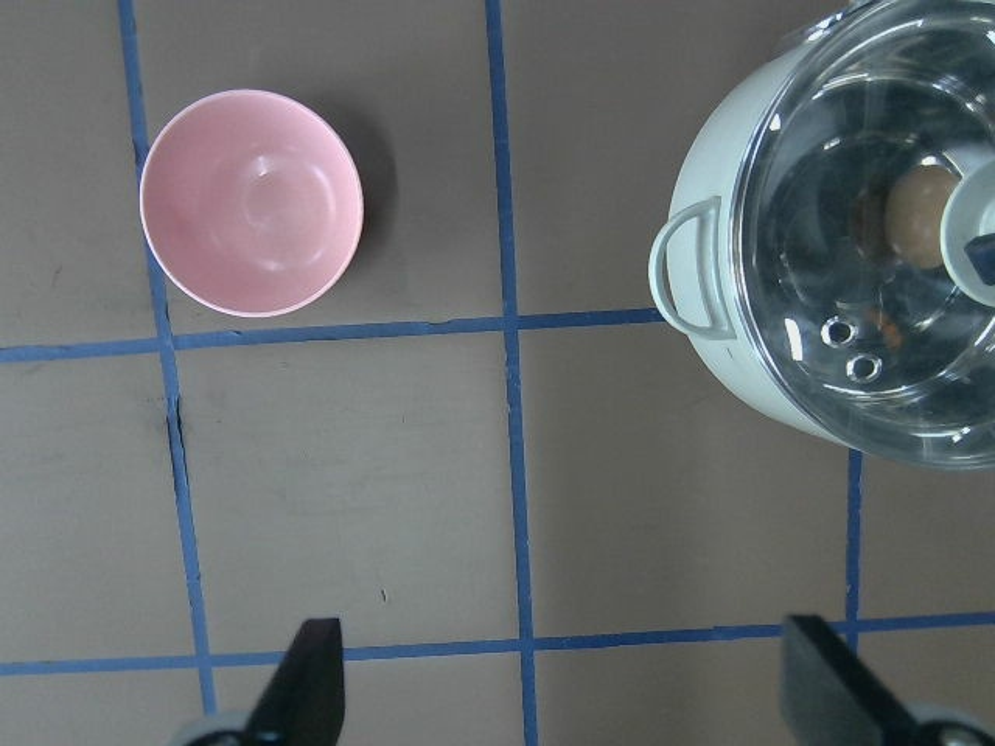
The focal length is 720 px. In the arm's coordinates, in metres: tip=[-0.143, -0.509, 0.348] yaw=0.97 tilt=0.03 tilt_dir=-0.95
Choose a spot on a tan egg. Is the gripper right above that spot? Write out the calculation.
Tan egg: at (918, 201)
Where the gripper would land: (524, 393)
Offset right in the image ≈ 0.225 m
Offset up in the image ≈ 0.121 m
Image right, in the arm's axes = (cos(yaw), sin(yaw)) = (cos(0.97), sin(0.97)) = (0.565, 0.825)
Image up, in the arm's axes = (-sin(yaw), cos(yaw)) = (-0.825, 0.565)
Move = offset right × image right + offset up × image up = 0.225 × (0.565, 0.825) + 0.121 × (-0.825, 0.565) = (0.027, 0.254) m
Target = tip + move = (-0.143, -0.509) + (0.027, 0.254) = (-0.116, -0.255) m
Length of the move = √(0.027² + 0.254²) = 0.255 m
Lined up (within 0.02 m)? 0.255 ≥ 0.02, so no
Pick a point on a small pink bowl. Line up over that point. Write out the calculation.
Small pink bowl: at (251, 201)
Where the gripper would land: (524, 393)
Offset right in the image ≈ -0.180 m
Offset up in the image ≈ 0.131 m
Image right, in the arm's axes = (cos(yaw), sin(yaw)) = (cos(0.97), sin(0.97)) = (0.565, 0.825)
Image up, in the arm's axes = (-sin(yaw), cos(yaw)) = (-0.825, 0.565)
Move = offset right × image right + offset up × image up = -0.180 × (0.565, 0.825) + 0.131 × (-0.825, 0.565) = (-0.210, -0.074) m
Target = tip + move = (-0.143, -0.509) + (-0.210, -0.074) = (-0.353, -0.583) m
Length of the move = √((-0.210)² + (-0.074)²) = 0.223 m
Lined up already (within 0.02 m)? 0.223 ≥ 0.02, so no
